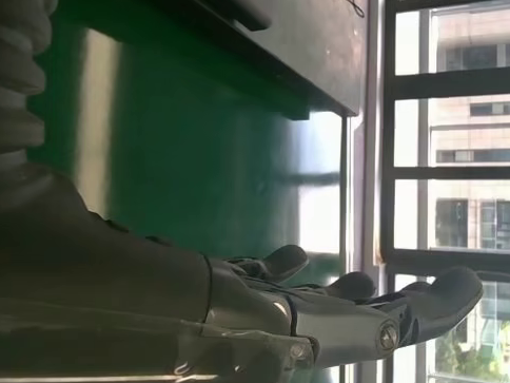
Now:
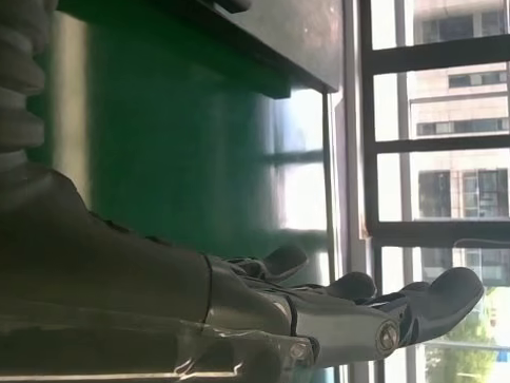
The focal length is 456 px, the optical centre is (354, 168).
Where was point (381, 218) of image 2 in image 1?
[397, 245]
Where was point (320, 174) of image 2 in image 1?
[336, 197]
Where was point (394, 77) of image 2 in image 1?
[416, 103]
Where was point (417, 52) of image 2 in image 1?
[440, 79]
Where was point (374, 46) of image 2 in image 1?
[397, 72]
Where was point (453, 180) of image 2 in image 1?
[471, 210]
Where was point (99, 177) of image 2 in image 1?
[117, 188]
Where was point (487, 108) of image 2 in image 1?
[508, 138]
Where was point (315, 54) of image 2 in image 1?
[336, 76]
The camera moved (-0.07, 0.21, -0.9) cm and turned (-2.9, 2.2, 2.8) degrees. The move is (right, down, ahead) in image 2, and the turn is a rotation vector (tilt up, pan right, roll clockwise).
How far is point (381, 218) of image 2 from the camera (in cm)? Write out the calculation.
In image 1: (397, 245)
Lens distortion: small
Corrected for the turn = (397, 245) rotated by (2.9, -2.2, -2.8) degrees = (382, 220)
Disparity in y = 220 − 218 = 2 px, too small to triangulate
Depth ≈ 257.0 cm
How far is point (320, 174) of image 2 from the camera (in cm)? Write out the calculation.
In image 1: (336, 197)
Lens distortion: small
Corrected for the turn = (336, 197) rotated by (2.9, -2.2, -2.8) degrees = (319, 175)
Disparity in x = 319 − 320 = -1 px, too small to triangulate
Depth ≈ 72.7 cm
